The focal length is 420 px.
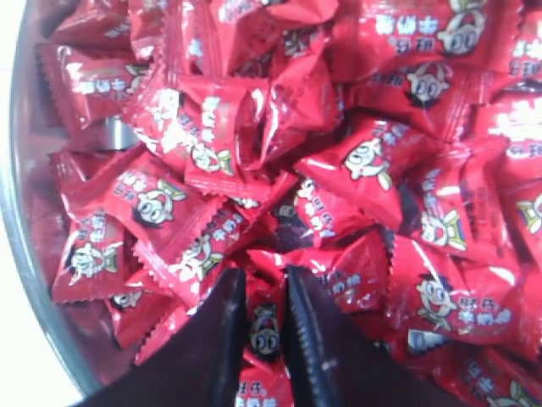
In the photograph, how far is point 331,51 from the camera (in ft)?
0.35

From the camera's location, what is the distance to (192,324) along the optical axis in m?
0.09

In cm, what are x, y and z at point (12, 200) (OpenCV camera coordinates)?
(-8.8, 0.5, 14.4)

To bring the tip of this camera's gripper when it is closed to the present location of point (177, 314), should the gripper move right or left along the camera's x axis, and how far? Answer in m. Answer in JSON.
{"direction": "left", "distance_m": 0.033}

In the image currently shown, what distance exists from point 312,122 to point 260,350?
6.9 cm

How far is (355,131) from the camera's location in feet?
0.39

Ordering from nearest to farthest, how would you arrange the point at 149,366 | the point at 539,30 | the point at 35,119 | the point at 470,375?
1. the point at 149,366
2. the point at 539,30
3. the point at 470,375
4. the point at 35,119

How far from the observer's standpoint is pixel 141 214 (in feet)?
0.44

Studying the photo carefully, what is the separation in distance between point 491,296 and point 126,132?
133mm

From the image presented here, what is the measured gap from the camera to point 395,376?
0.219 ft

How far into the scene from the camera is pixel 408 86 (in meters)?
0.11

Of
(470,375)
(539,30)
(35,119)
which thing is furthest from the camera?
(35,119)

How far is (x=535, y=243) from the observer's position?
0.11 metres

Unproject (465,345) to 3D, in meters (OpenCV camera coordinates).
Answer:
(0.059, 0.048, 0.127)

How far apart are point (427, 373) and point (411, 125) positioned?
71mm

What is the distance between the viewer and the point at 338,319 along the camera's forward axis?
8.7cm

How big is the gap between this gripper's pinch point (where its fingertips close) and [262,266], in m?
0.01

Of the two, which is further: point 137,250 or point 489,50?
point 137,250

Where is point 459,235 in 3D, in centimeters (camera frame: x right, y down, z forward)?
(4.9, 1.3, 10.8)

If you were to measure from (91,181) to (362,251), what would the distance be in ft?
0.30

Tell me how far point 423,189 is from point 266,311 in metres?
0.06

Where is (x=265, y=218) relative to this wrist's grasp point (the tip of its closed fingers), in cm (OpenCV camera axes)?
(-0.1, -2.1, 2.0)

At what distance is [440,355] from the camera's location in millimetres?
125

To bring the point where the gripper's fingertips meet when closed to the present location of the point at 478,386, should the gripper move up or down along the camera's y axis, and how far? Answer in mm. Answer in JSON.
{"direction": "down", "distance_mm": 25}

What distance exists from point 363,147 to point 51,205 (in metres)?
0.12

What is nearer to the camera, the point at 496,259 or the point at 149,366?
the point at 149,366

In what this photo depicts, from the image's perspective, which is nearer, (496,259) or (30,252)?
(496,259)
